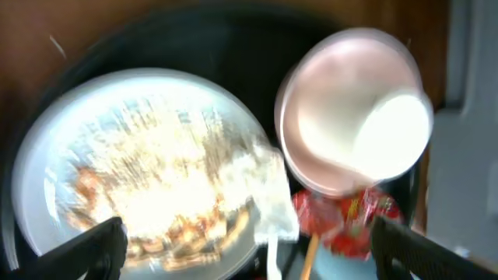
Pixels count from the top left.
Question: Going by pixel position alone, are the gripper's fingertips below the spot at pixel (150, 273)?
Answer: no

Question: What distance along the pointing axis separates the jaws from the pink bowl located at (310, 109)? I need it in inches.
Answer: 4.2

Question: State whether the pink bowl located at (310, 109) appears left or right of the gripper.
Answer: right

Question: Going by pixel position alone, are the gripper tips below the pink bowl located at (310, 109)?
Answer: yes

